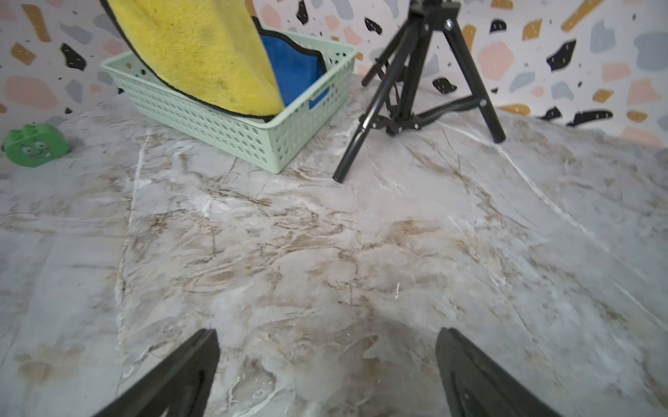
The estimated depth of pixel (602, 197) from the camera is 309 millimeters.
Along the camera's viewing axis, pixel (288, 189) is 318 millimeters out.
The distance between the camera and pixel (282, 220) comes out to 290 millimeters.
Pixel (140, 401) lies at roughly 62 millimeters from the camera.
Measured from the camera, the farther of pixel (498, 221) and pixel (297, 397) is pixel (498, 221).
